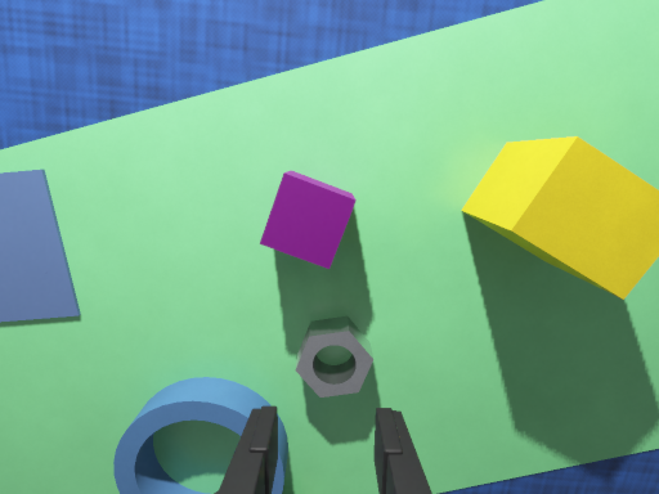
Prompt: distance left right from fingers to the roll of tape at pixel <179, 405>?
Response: 8.3 cm left, approximately.

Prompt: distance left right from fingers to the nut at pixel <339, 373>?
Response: 0.7 cm right, approximately.

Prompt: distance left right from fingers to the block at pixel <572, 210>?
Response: 9.8 cm right, approximately.

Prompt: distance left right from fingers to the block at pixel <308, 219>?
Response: 0.9 cm left, approximately.

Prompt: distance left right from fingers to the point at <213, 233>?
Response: 6.5 cm left, approximately.

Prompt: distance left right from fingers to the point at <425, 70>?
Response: 5.1 cm right, approximately.

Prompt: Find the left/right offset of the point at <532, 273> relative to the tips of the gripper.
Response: Just about 11.9 cm right.

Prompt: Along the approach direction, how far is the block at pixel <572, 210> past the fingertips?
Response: 2.4 cm in the pointing direction.

